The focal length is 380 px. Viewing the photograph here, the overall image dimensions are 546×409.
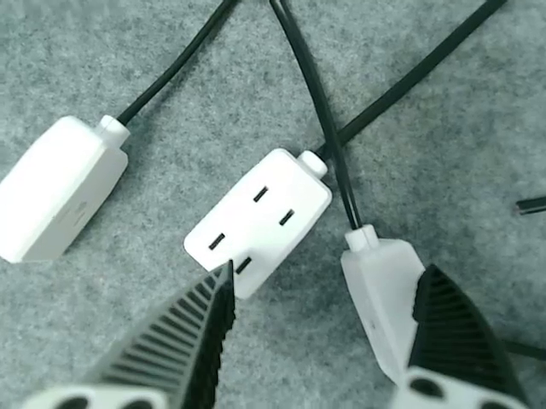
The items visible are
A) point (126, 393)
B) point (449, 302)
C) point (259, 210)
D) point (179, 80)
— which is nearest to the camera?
point (126, 393)

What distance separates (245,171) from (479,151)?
0.091 metres

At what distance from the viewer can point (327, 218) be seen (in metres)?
0.149

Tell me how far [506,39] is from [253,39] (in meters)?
0.098

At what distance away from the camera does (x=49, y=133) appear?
4.88 inches

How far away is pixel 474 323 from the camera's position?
0.091 m

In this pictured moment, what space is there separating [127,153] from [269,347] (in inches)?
3.64

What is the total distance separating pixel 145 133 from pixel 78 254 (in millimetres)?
53

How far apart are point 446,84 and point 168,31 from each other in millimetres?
110

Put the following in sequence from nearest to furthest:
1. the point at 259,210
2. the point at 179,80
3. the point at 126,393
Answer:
1. the point at 126,393
2. the point at 259,210
3. the point at 179,80

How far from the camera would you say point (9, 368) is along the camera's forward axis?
14.8 centimetres

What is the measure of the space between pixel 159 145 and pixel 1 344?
0.324 feet

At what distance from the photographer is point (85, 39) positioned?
0.492 feet

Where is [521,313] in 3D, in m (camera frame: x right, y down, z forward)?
(0.097, 0.042, 0.149)

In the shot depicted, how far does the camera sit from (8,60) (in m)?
0.150

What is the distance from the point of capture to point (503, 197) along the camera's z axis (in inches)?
5.87

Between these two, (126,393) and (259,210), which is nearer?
(126,393)

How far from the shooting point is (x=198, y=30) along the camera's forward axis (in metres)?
0.150

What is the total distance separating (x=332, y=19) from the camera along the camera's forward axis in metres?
0.150

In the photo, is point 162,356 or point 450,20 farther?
point 450,20

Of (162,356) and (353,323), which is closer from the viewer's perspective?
(162,356)

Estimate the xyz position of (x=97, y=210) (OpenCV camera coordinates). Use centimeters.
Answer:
(-6.5, 0.2, 14.6)

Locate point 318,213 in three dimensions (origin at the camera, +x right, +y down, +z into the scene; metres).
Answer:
(0.016, 0.003, 0.132)
